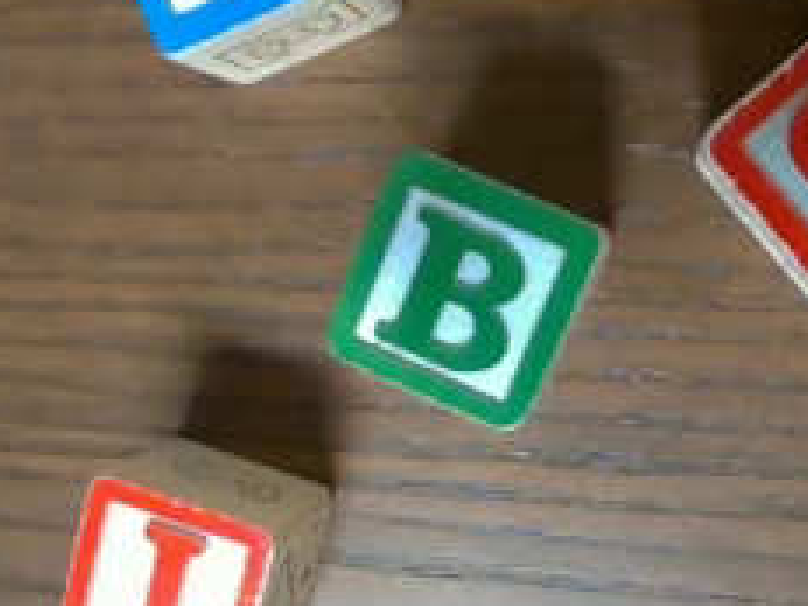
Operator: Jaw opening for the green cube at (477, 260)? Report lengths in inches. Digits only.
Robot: 1.2
